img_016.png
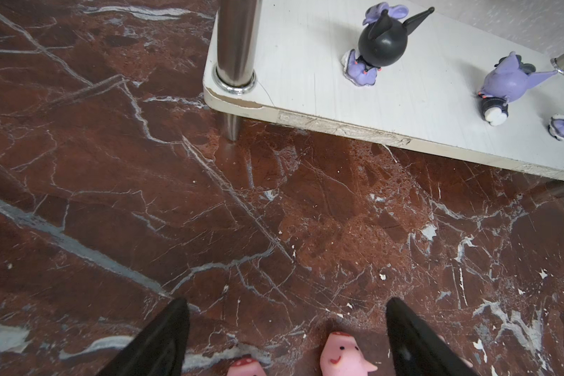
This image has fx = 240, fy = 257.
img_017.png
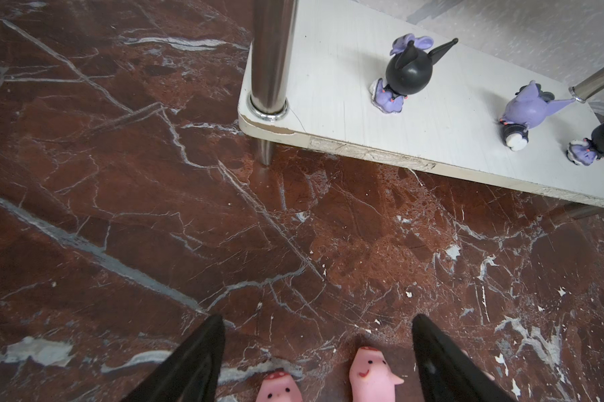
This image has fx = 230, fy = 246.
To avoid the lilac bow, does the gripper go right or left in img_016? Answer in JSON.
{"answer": "left"}
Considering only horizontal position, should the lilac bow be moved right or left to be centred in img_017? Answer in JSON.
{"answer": "left"}
